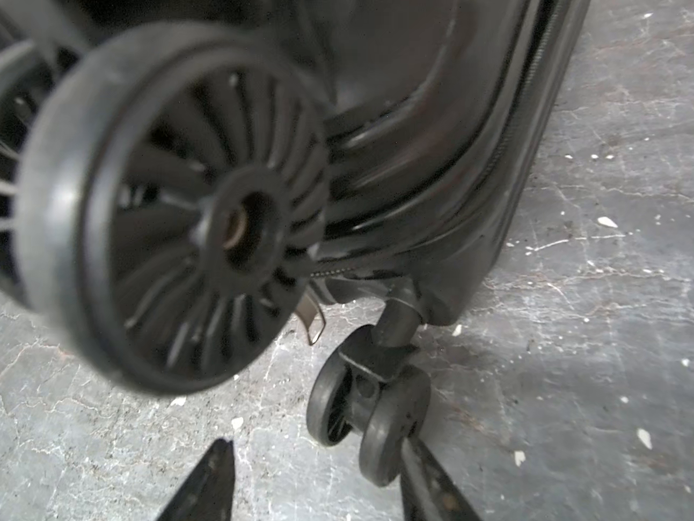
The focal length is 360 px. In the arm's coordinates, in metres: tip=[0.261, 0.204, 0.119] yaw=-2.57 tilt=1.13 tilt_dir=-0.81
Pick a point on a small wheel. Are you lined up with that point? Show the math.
Small wheel: pixel (374, 416)
Spot straight below the gripper: (382, 480)
Offset right in the picture ~ 0.000 m
Offset up in the picture ~ 0.020 m
Picture right, in the arm's axes = (cos(yaw), sin(yaw)) = (cos(-2.57), sin(-2.57)) = (-0.841, -0.541)
Picture up, in the arm's axes = (-sin(yaw), cos(yaw)) = (0.541, -0.841)
Move = offset right * picture right + offset up * picture up = 0.000 * (-0.841, -0.541) + 0.020 * (0.541, -0.841) = (0.011, -0.017) m
New position = tip + move = (0.261, 0.204) + (0.011, -0.017) = (0.272, 0.187) m
Length of the move = sqrt(0.011**2 + (-0.017)**2) = 0.02025 m
Lined up (within 0.02 m)? 0.02025 >= 0.02, so no
